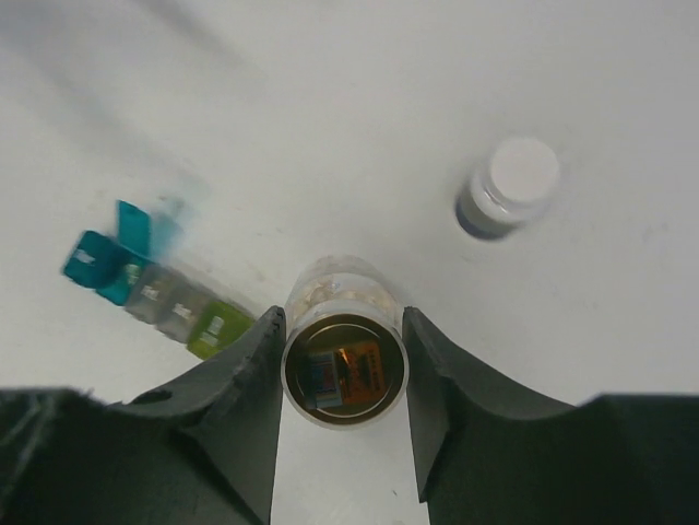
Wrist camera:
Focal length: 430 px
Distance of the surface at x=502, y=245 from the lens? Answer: 0.316 metres
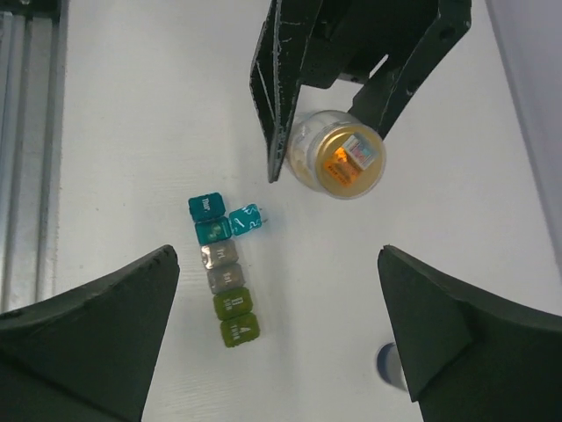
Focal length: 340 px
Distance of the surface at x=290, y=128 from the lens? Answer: 0.207 metres
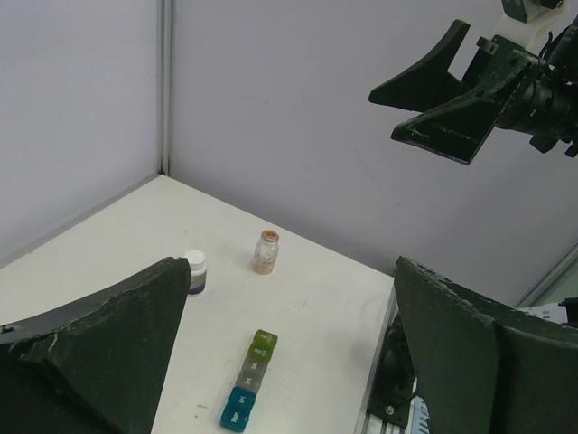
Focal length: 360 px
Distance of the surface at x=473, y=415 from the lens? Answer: 0.083 metres
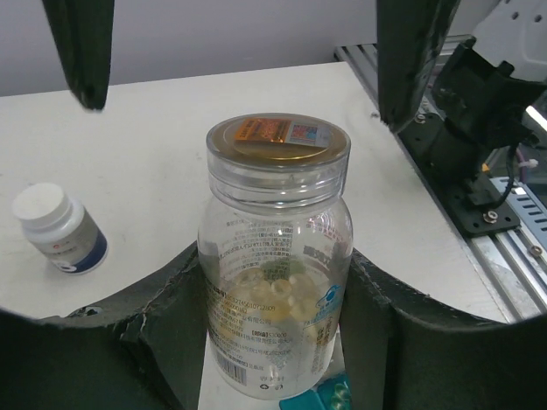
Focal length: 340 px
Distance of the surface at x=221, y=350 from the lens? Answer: 0.117 metres
